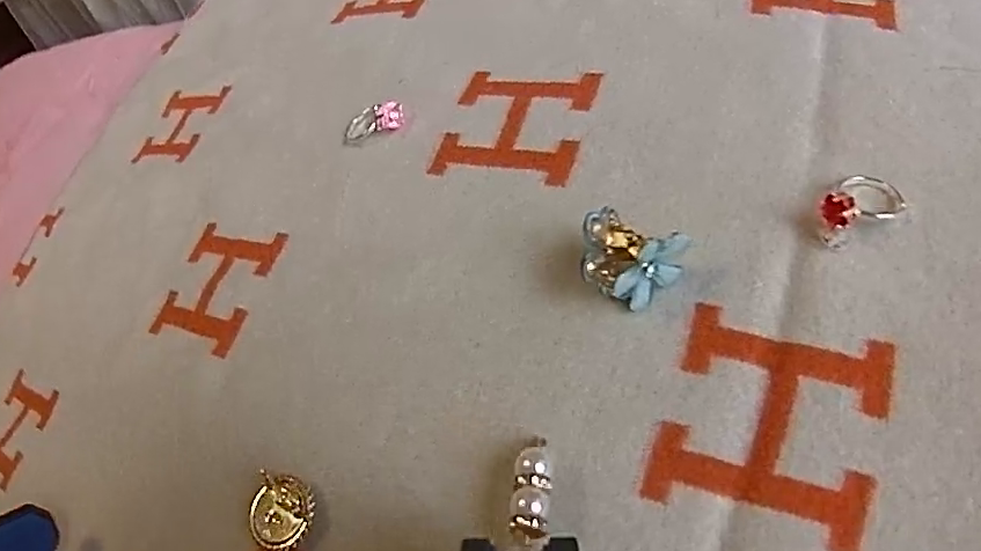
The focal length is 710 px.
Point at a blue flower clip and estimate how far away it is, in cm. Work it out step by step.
Position in the image: (630, 261)
Opposite edges: (583, 245), (676, 279)
Span in pixels = sqrt((676 - 583)**2 + (279 - 245)**2) = 99 px
True span ~ 2.2 cm
Distance = focal length * true span / span in pixels = 710 * 2.2 / 99 = 15.8 cm
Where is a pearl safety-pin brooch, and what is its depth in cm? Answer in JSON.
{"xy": [528, 504], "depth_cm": 14.0}
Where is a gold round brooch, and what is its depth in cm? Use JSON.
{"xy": [279, 512], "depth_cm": 16.4}
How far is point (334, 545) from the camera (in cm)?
15.8
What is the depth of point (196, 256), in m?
0.227
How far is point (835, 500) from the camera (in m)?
0.124
